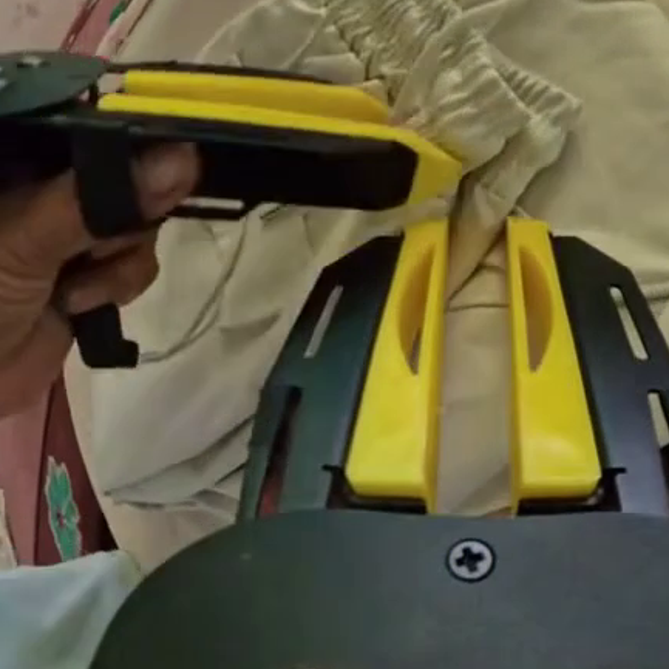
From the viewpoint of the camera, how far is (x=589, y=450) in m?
0.06

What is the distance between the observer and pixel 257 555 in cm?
5.7

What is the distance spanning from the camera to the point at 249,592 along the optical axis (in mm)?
53

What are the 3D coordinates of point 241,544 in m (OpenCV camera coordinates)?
(-0.014, 0.029, 0.058)

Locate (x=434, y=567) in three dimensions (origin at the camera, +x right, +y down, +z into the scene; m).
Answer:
(0.010, 0.029, 0.050)

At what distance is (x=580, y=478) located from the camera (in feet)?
0.19

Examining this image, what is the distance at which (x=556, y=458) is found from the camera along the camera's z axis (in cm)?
6.2

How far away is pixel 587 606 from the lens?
0.135ft

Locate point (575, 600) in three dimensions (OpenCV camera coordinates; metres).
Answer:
(0.025, 0.033, 0.042)

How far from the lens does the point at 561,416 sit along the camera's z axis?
6.6 cm

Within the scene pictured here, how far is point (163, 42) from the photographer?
46.9cm

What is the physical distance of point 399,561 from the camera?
0.170 ft
